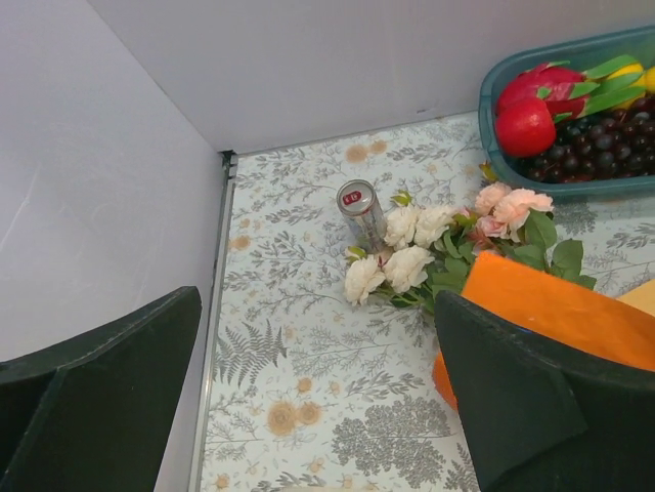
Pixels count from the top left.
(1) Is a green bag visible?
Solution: no
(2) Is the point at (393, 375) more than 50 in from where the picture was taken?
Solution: no
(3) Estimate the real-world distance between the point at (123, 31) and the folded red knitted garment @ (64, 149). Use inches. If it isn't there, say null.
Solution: null
